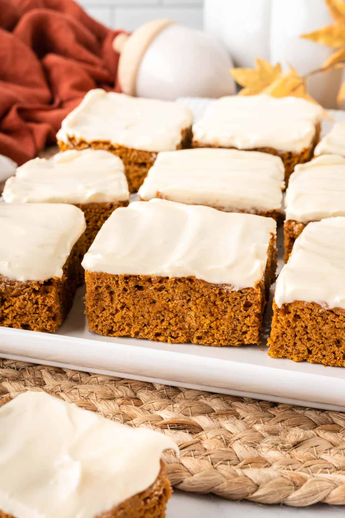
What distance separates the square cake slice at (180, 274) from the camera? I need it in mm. Its depth is about 341 mm.
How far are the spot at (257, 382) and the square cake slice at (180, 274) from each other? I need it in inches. Approximately 1.9 in.
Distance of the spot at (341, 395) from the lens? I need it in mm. Roughly 323 mm from the viewpoint.
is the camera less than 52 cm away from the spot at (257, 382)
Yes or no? yes
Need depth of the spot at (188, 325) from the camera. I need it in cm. The spot at (188, 325) sits about 34.9 cm away.
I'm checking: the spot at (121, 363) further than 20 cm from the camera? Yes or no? yes
